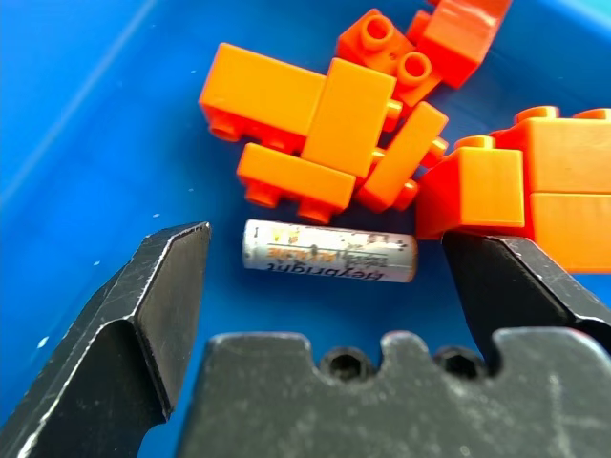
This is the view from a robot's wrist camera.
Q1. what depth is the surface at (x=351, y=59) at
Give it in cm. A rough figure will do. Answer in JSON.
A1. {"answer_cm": 11}

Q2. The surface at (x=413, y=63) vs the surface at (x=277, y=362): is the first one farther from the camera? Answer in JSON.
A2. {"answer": true}

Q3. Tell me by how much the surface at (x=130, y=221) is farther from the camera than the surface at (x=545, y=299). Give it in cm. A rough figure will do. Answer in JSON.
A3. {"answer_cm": 4}

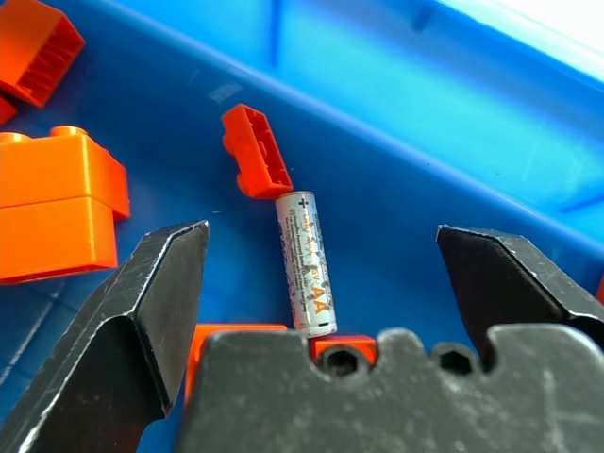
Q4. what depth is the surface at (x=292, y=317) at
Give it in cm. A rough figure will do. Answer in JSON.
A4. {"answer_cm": 13}

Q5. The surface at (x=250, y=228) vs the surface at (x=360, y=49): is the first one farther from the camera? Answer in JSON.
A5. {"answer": true}

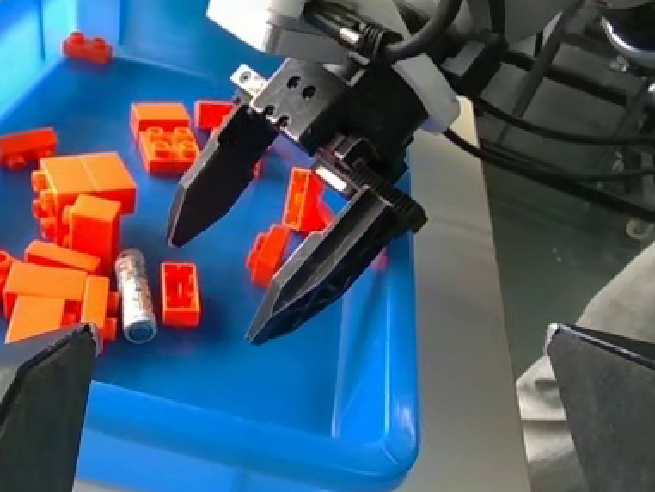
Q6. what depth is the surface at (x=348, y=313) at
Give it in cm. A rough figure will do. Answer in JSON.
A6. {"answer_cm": 31}

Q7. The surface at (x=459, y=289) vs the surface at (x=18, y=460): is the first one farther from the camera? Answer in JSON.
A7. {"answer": true}

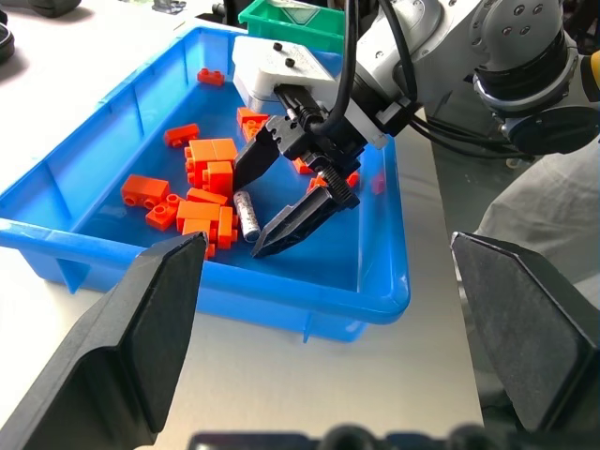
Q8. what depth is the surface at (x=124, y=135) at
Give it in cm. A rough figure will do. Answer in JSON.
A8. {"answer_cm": 30}

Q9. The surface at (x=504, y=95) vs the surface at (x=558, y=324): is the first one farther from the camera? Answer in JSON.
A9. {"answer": true}

